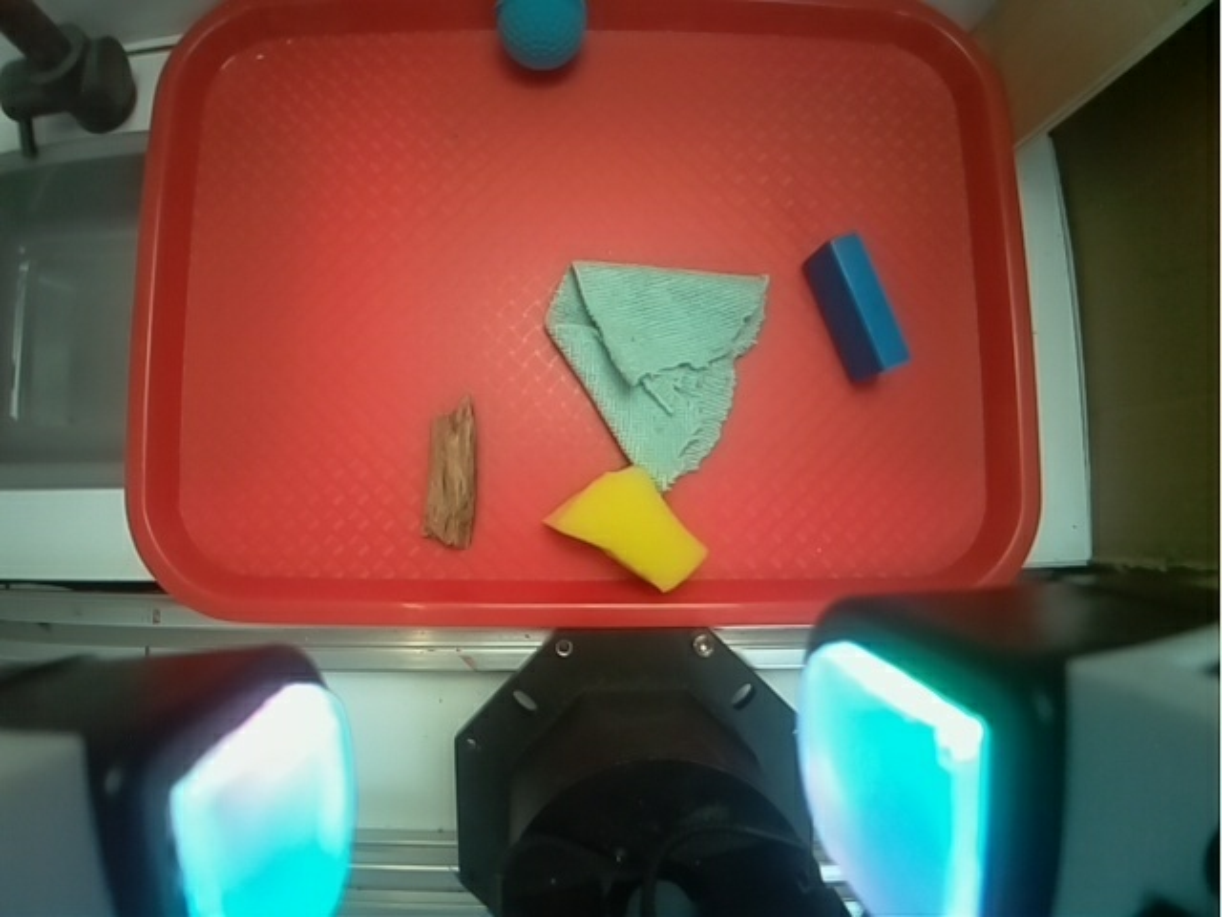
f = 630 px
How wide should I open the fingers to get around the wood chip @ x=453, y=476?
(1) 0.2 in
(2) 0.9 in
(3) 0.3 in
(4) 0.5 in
2
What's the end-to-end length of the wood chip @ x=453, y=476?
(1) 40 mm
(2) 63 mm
2
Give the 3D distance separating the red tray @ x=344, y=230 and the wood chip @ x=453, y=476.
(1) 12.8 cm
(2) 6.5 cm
1
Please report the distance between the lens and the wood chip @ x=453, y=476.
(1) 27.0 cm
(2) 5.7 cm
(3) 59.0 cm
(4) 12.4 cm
1
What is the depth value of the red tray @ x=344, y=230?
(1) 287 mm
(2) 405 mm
1
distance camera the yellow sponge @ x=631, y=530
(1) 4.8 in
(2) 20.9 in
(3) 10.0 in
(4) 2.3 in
3
